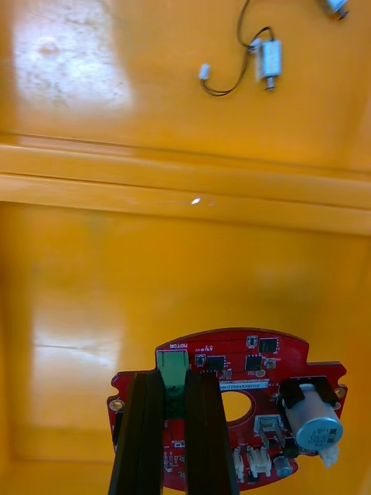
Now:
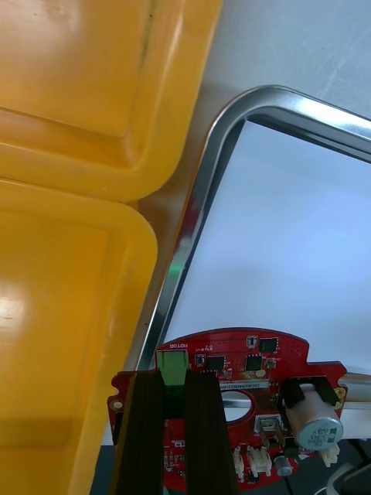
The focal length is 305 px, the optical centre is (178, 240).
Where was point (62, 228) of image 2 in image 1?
[330, 254]
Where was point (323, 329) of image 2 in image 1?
out of view
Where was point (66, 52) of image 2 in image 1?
[348, 116]
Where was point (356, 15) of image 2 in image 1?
out of view
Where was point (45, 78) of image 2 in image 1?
[332, 137]
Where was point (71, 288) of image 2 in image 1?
[330, 307]
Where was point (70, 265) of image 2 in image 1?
[332, 286]
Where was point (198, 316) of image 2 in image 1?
out of view
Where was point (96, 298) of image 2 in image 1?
[350, 315]
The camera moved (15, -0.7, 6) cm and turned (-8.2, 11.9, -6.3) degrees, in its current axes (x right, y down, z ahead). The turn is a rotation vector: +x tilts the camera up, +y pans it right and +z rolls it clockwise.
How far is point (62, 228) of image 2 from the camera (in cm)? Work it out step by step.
Match in image 1: (330, 254)
Lens distortion: small
With the camera's turn undone = (330, 254) rotated by (8.2, -11.9, 6.3) degrees = (258, 223)
Shift in x = 258 − 62 = 196 px
Pixels from centre = 258 − 178 = 80 px
Depth = (focal length × move right − pixels from centre × move ahead) / shift = (305 × 15 − 80 × 6) / 196 = (4575 − 480) / 196 = 4095 / 196 = 20.9 cm
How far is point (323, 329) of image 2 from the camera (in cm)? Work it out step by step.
Match in image 1: out of view, so can't triangulate
Depth ≈ 30.0 cm
